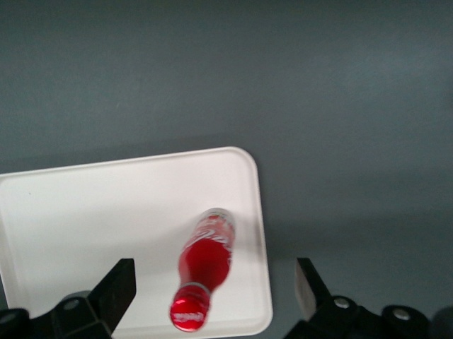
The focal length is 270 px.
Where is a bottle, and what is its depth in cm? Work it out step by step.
Position in the image: (205, 258)
Edges: (178, 265), (226, 274)
Apparent span = √((226 - 178)² + (274 - 265)²) = 49 px
Real span ≈ 4.5 cm
Distance = focal length · real span / apparent span = 270 · 4.5 / 49 = 24.8 cm
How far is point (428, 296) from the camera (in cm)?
37.6
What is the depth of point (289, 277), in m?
0.38
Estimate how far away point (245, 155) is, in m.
0.35
